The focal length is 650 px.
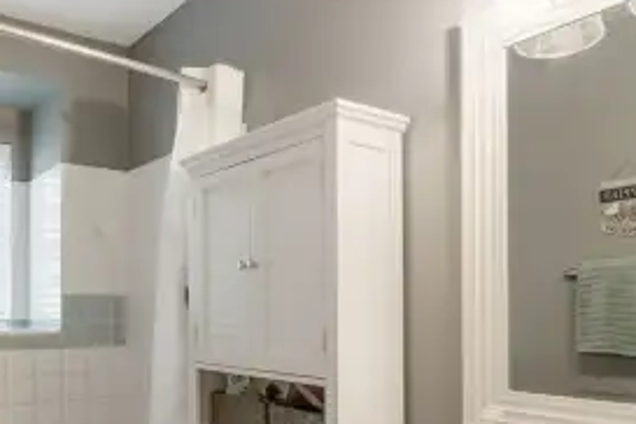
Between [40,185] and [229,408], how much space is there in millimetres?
1485

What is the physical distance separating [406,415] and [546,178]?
1.97 feet

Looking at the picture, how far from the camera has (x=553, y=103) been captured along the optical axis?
1.38 m

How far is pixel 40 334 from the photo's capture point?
94.0 inches

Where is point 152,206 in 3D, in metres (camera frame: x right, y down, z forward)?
(-0.67, -0.02, 2.57)

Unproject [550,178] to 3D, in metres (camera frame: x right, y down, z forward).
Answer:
(0.44, -0.05, 1.36)

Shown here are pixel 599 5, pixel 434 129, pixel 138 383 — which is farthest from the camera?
pixel 138 383

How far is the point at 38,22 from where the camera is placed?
2.53 metres

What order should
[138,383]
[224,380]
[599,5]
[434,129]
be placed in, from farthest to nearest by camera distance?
1. [138,383]
2. [224,380]
3. [434,129]
4. [599,5]

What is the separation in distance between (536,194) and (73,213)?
1856 mm

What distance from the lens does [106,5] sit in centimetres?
245

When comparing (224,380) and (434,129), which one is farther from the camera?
(224,380)

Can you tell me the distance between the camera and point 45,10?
8.03ft

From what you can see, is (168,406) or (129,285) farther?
(129,285)

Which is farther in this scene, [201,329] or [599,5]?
[201,329]

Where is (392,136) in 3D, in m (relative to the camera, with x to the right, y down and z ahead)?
(0.16, -0.16, 1.59)

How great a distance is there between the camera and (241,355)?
1.64 metres

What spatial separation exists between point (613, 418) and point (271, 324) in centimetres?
75

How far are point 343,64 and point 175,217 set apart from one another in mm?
658

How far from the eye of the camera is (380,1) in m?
1.72

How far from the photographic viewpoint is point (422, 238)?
1.55 metres

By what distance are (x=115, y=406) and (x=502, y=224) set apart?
5.95 feet

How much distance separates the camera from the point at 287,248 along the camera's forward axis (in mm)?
1548
